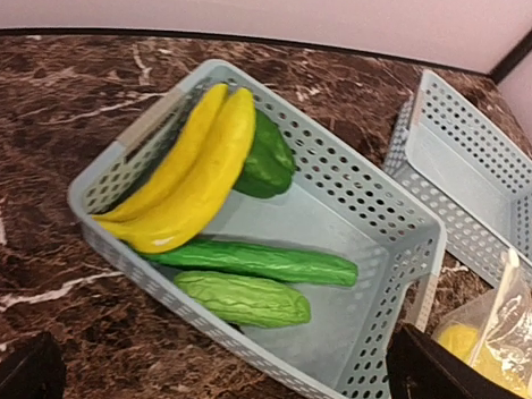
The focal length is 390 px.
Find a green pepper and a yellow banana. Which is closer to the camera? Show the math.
Green pepper: at (269, 166), depth ≈ 35.1 cm
Yellow banana: at (186, 211), depth ≈ 30.3 cm
Comparison: 30.3 < 35.1
Answer: yellow banana
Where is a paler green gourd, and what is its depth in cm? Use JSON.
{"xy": [242, 300], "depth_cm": 28.8}
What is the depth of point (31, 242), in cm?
30.5
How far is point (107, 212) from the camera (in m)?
0.329
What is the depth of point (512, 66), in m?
0.755
